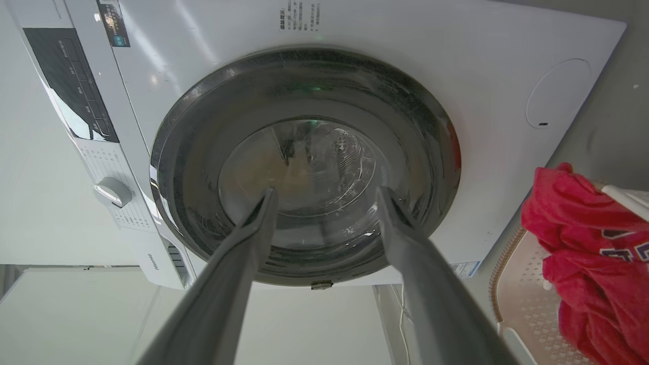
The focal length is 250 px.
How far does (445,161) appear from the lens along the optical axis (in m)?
0.380

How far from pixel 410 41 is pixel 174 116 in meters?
0.315

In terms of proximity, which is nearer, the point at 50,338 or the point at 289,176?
the point at 289,176

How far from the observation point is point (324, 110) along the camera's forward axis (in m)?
0.328

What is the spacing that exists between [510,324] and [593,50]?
1.552ft

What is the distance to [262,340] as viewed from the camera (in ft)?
4.175

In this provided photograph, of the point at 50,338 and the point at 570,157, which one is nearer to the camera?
the point at 570,157

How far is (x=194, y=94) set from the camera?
0.295 metres

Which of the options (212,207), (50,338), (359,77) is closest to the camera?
(359,77)

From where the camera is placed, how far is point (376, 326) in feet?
4.445

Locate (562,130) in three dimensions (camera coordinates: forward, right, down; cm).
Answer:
(43.3, 43.0, -8.9)

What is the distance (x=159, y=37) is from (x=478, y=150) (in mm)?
508

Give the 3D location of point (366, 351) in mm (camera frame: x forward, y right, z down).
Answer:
(1270, 230, 885)

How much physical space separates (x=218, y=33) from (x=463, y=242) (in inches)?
24.36

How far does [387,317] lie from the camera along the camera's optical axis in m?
1.340

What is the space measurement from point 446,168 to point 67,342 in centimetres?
181.1

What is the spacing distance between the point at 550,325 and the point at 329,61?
58.4 centimetres

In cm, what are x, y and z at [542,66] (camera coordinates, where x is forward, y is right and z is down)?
(36.5, 33.4, -17.1)

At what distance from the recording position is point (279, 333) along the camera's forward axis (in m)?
1.309

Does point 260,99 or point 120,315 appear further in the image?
point 120,315

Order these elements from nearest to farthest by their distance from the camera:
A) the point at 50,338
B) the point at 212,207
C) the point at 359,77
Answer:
the point at 359,77, the point at 212,207, the point at 50,338

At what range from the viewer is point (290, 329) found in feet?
4.348

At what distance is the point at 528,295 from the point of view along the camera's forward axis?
449mm
